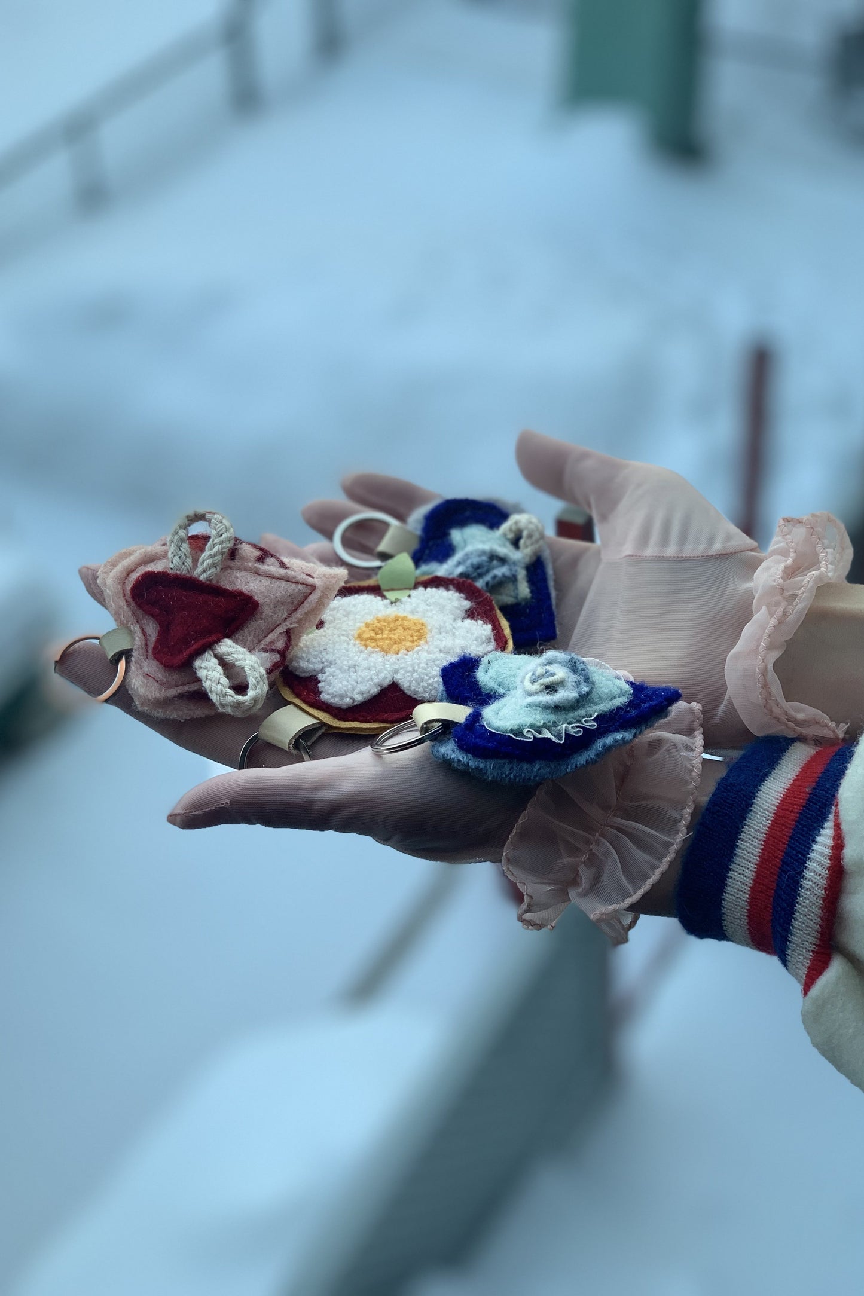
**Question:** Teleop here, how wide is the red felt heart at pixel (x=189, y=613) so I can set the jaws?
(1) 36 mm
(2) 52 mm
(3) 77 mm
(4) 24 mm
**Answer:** 1

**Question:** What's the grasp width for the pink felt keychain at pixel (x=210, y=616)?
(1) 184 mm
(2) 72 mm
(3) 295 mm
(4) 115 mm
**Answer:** 2

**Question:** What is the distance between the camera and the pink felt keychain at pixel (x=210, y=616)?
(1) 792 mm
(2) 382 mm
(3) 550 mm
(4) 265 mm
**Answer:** 3

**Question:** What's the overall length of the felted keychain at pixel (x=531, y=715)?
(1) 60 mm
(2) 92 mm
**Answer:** 2

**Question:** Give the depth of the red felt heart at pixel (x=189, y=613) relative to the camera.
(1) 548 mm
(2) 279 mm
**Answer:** 1

